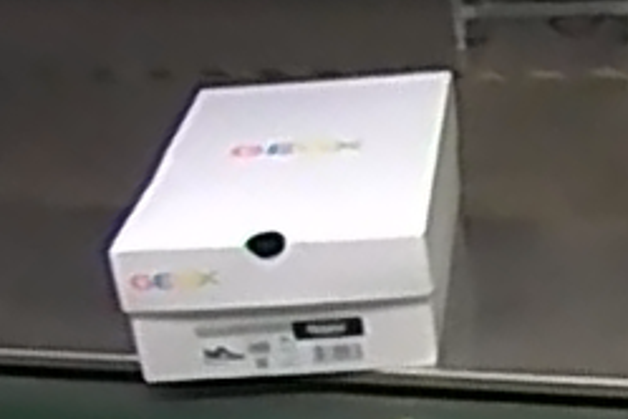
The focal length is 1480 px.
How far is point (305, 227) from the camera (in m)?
1.133
